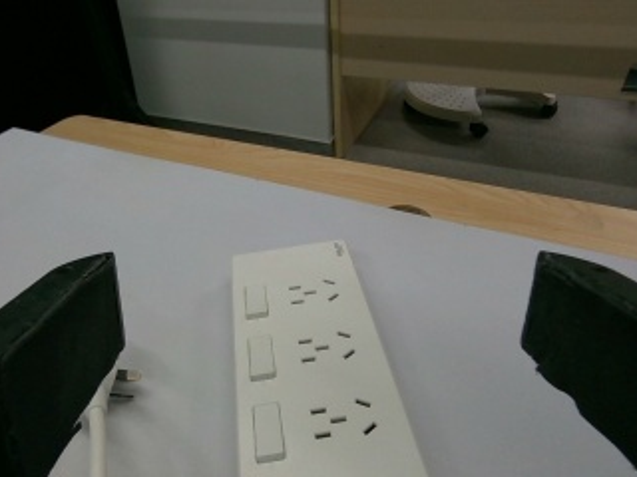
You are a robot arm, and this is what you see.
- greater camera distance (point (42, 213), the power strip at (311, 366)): point (42, 213)
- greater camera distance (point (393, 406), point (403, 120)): point (403, 120)
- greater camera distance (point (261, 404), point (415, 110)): point (415, 110)
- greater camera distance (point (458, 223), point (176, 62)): point (176, 62)
